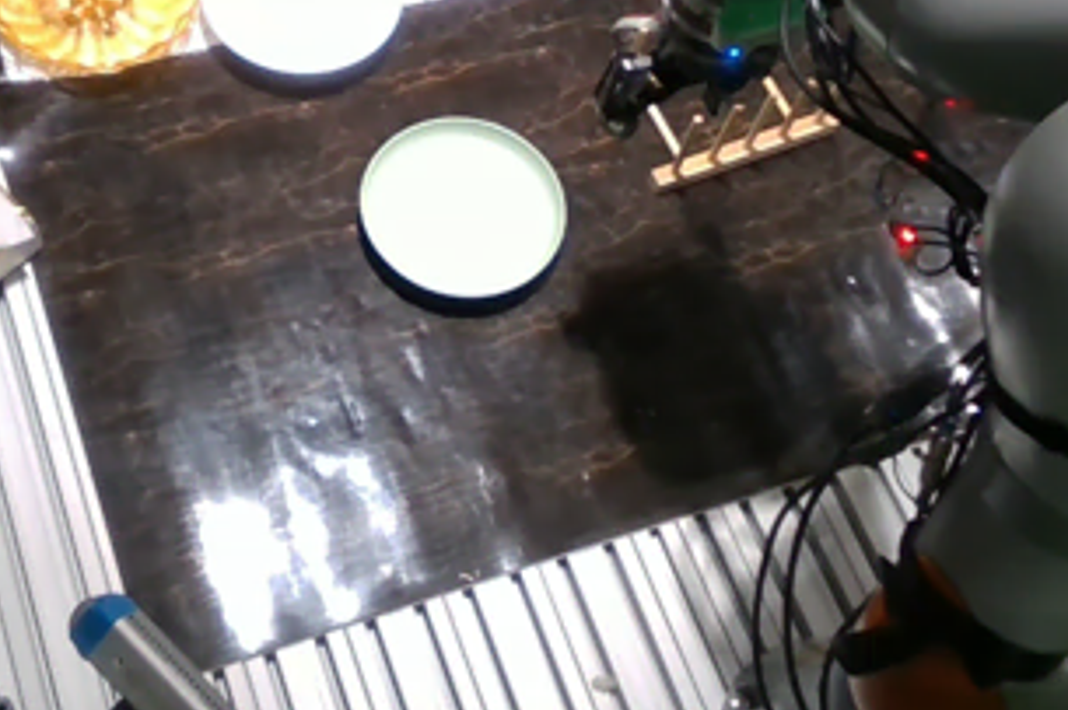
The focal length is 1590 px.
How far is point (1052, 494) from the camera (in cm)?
84.0
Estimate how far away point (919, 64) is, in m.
0.86
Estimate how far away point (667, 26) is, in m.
1.21
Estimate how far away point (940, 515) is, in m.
0.94
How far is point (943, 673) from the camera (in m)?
0.93
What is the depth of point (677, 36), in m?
1.20
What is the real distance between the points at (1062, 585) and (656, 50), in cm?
53.8
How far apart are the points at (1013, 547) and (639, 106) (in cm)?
51.5
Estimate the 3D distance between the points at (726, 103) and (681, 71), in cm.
9.3
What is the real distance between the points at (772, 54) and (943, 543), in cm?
48.5
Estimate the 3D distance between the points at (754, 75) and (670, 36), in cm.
12.8
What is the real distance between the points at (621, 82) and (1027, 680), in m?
0.55
